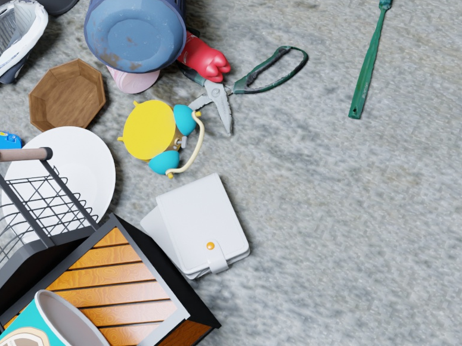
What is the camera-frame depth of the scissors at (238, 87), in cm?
77.0
